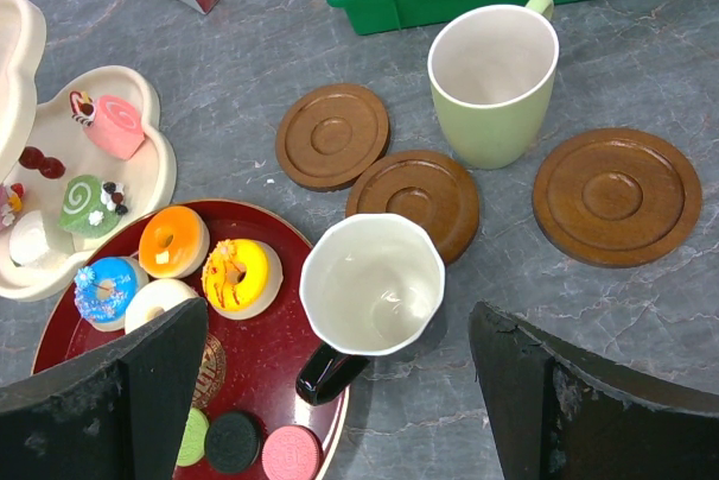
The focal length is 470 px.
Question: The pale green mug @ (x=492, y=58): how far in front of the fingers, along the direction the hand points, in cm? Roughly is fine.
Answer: 25 centimetres.

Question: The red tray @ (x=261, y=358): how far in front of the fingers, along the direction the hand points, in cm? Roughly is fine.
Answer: 10 centimetres.

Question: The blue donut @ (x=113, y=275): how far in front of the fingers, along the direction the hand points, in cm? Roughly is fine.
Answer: 17 centimetres.

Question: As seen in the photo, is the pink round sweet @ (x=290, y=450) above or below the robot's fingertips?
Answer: Below.

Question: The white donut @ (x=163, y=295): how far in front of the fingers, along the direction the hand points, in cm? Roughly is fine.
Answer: 15 centimetres.

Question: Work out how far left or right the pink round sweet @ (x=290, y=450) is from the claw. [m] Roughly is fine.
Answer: Left 0.04 metres.

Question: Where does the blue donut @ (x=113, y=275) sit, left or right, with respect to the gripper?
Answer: Left.

